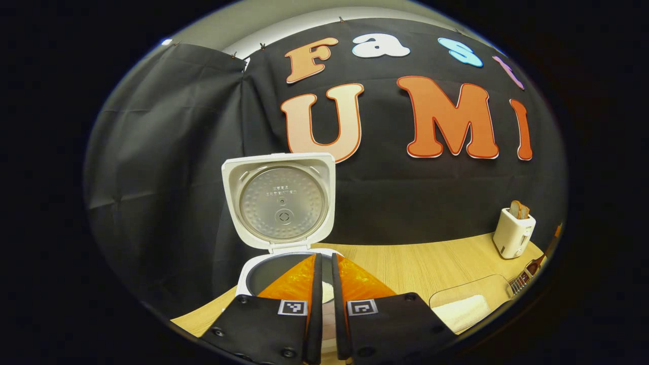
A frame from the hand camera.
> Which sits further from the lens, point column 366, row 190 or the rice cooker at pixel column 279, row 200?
Point column 366, row 190 is further away.
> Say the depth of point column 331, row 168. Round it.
Close to 33 cm.
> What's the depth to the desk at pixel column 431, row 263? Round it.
The camera is 39 cm from the desk at pixel column 431, row 263.
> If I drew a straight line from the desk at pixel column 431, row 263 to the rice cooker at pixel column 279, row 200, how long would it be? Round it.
Somewhere around 52 cm.
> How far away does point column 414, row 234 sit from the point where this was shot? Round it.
Roughly 52 cm from the viewpoint.
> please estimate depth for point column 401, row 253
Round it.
It's 50 cm away.
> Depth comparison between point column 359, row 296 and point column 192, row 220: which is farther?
Looks like point column 192, row 220.
